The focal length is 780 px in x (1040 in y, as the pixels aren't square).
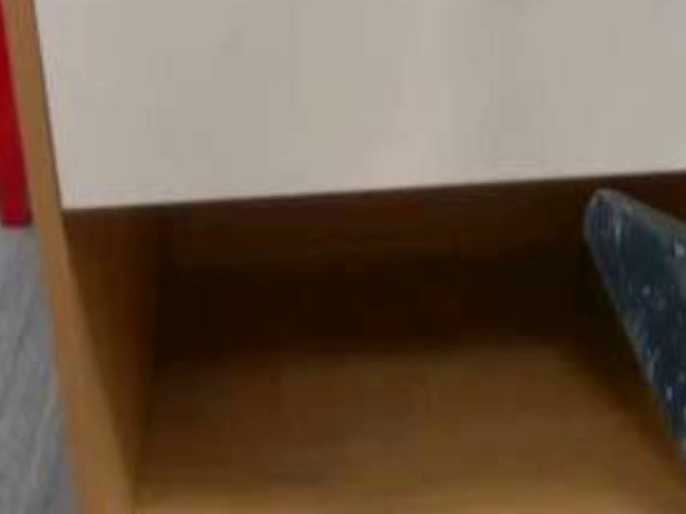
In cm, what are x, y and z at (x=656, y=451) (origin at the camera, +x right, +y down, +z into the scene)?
(19.5, 9.2, 54.8)

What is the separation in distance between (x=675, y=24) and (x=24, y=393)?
54.8 centimetres

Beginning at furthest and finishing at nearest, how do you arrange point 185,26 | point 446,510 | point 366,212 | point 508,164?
point 366,212, point 446,510, point 508,164, point 185,26

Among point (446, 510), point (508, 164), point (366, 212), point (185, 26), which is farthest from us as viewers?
point (366, 212)

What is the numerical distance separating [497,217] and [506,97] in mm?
393

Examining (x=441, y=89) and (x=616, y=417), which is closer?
(x=441, y=89)

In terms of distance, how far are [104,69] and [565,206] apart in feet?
1.631

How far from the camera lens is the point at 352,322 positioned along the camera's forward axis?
63.2 cm

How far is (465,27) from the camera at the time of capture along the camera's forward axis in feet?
1.001

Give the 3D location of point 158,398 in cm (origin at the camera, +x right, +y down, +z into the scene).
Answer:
(-13.5, 7.7, 55.6)

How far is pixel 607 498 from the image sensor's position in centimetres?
51.8

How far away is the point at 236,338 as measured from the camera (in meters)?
0.612

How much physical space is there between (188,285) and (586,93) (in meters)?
0.411

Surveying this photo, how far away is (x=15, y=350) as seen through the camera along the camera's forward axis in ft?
2.269

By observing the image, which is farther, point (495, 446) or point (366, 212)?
point (366, 212)

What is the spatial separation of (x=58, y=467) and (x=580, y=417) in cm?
38.7

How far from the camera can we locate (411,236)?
0.703 meters

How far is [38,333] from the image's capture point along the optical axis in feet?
2.335

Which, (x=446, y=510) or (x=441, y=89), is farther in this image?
(x=446, y=510)

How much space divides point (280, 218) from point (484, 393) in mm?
208

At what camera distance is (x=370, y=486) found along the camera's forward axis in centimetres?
51.3

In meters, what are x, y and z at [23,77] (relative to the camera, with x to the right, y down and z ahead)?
(-0.127, -0.054, 0.291)

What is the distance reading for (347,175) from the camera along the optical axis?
1.068 ft
